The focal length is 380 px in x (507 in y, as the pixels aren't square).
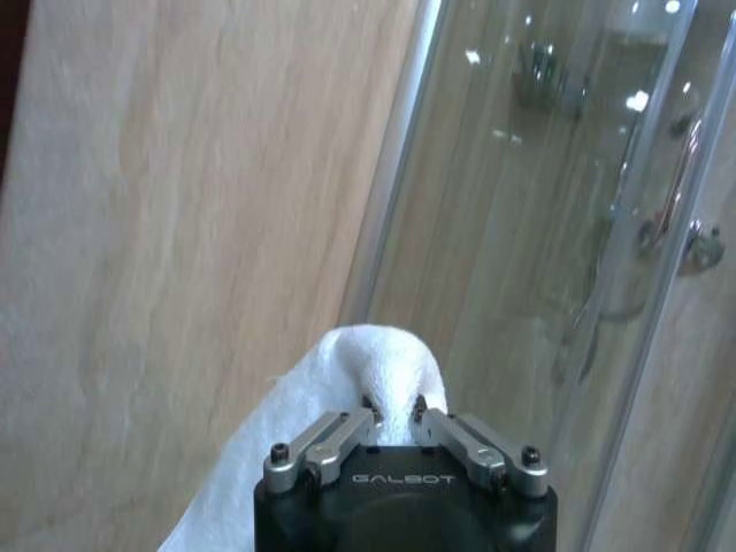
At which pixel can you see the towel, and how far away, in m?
[380, 363], 0.177 m

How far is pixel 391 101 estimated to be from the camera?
655 mm

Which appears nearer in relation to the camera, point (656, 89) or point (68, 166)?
point (68, 166)

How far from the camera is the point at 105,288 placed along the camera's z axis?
348 millimetres

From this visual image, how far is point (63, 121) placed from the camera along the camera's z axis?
0.294m

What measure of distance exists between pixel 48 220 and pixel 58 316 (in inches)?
2.56

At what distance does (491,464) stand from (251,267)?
420 mm

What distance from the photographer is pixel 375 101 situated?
61.7cm

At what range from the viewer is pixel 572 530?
54.1cm

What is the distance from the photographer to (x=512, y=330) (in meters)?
0.577

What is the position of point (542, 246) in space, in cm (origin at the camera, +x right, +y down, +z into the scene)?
(25.6, -3.7, 56.7)

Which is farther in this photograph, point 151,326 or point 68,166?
point 151,326

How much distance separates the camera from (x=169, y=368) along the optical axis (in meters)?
0.425

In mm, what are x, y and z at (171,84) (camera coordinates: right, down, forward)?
(-190, -138, 353)

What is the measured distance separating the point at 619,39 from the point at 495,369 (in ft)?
1.325

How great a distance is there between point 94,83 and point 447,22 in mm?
549

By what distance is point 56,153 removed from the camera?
29.5cm

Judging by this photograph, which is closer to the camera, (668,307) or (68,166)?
(68,166)
